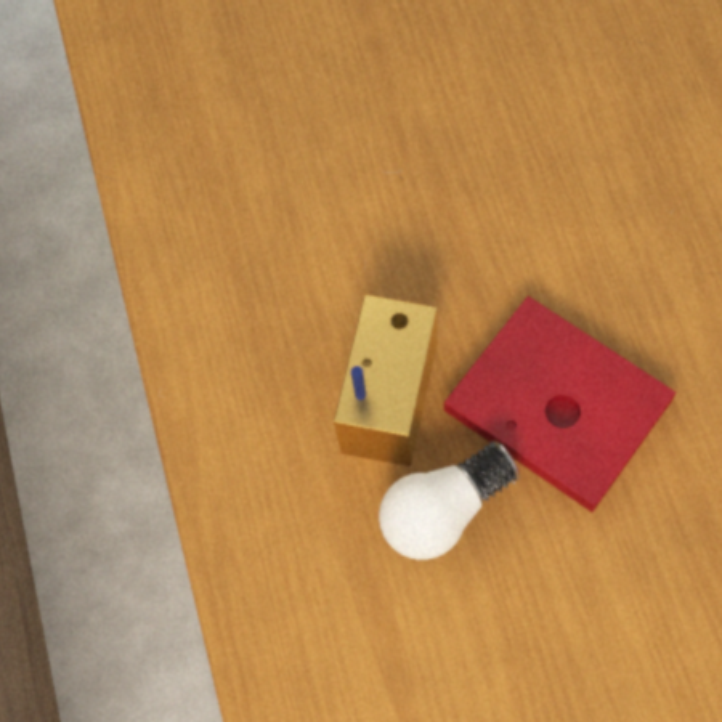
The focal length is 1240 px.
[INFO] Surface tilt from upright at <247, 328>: 90 deg
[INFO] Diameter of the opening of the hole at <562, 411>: 0.8 in
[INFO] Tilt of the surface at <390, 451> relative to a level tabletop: 90 deg
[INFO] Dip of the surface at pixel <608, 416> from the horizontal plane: 0 deg
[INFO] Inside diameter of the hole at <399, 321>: 0.4 in
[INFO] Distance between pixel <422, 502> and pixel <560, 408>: 4.3 in
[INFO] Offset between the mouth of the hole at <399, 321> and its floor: 0.5 in
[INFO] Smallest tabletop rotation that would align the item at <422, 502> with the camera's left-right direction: 33 deg
